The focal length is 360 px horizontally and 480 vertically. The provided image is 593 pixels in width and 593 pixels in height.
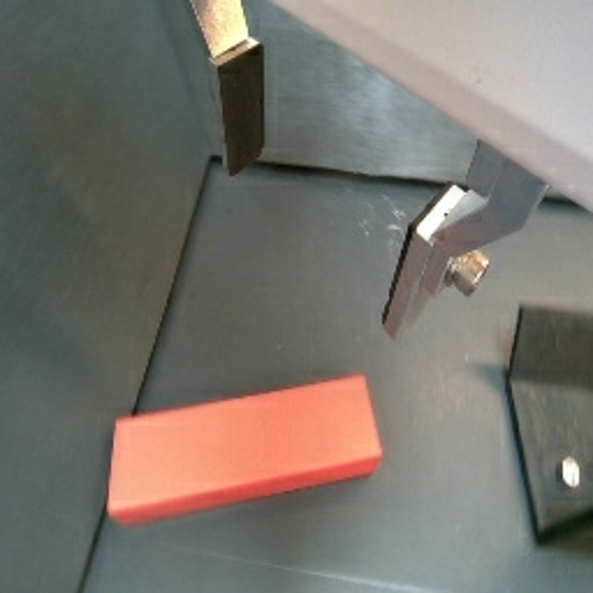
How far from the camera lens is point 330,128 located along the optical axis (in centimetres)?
33.6

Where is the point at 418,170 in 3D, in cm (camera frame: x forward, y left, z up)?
(33.4, -11.9, 8.9)

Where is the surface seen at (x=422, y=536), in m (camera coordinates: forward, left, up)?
(0.209, -0.078, -0.104)

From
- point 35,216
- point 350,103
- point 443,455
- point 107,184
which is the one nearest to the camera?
point 35,216

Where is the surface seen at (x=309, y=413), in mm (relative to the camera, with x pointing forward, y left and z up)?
(215, -12, -51)

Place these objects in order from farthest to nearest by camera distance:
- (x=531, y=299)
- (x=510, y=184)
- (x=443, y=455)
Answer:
(x=531, y=299) → (x=443, y=455) → (x=510, y=184)

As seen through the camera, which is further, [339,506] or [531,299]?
[531,299]

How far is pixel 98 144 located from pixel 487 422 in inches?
11.92

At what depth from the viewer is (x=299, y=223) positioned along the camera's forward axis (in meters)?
0.319

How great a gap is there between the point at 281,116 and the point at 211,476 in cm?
24.7

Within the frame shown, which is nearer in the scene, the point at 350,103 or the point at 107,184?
the point at 107,184

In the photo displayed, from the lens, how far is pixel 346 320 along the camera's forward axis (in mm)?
275

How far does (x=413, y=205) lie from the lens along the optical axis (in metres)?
0.331

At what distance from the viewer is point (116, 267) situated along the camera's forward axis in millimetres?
245

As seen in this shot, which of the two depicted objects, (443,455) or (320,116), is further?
(320,116)

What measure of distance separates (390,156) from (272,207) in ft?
0.378

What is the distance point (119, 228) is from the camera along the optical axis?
0.253m

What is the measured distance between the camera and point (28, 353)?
193mm

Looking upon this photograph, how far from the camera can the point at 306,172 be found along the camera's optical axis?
0.350 m

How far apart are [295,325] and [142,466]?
4.93 inches

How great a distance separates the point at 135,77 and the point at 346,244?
0.200m

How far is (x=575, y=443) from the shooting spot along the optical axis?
0.746 feet

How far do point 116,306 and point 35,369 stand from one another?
56mm
